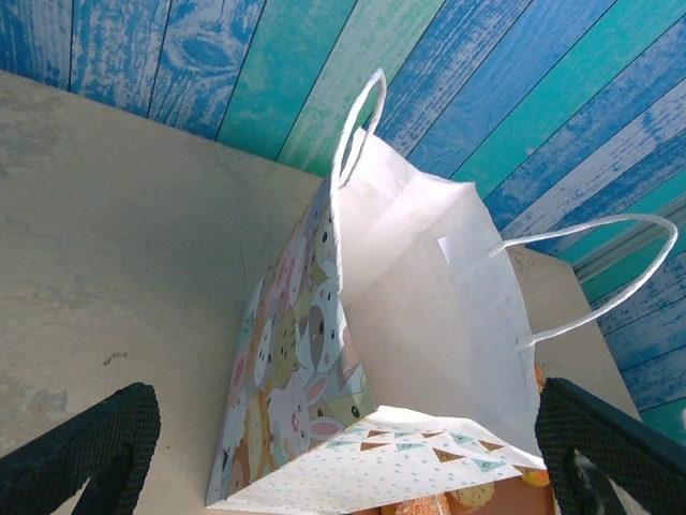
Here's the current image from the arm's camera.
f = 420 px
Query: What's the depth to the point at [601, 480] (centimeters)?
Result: around 8.0 cm
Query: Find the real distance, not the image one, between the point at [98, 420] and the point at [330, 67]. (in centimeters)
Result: around 55.2 cm
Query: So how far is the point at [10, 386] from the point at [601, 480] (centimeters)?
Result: around 41.4 cm
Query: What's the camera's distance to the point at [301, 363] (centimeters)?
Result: around 22.8 cm
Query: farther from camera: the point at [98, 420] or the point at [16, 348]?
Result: the point at [16, 348]
